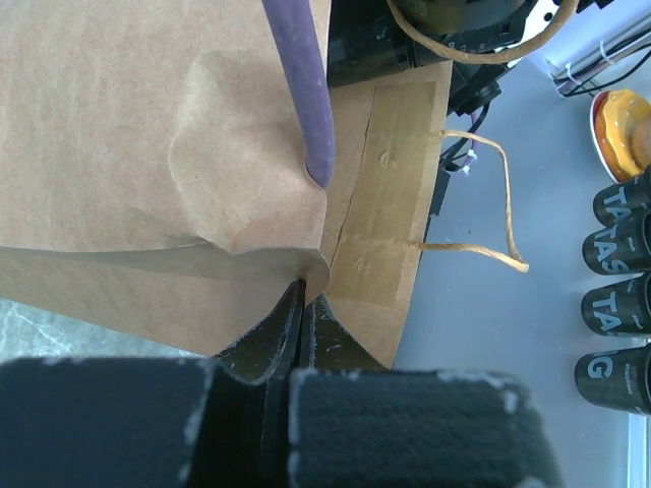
How far does the twine handle at pixel (478,203) lie from the point of view of this shot in inches? Leave out the unit.
20.8

How far does point (148,35) lie from the point of view of this shot in inches? Leave out the unit.
5.3

How far does point (504,267) lie from the point of view of this shot in inches? Leave out the unit.
20.4

How far does point (133,122) lie from the point of view of this shot in inches? Leave out the unit.
5.2

How far does point (460,46) lie from the point of view of this shot in inches? Leave out the unit.
6.8

How far does point (424,336) lie from the point of view of this shot in inches? Leave out the unit.
17.4

Which is farther from the spot the photo was taken from, point (576,331) or point (271,133)?
point (576,331)

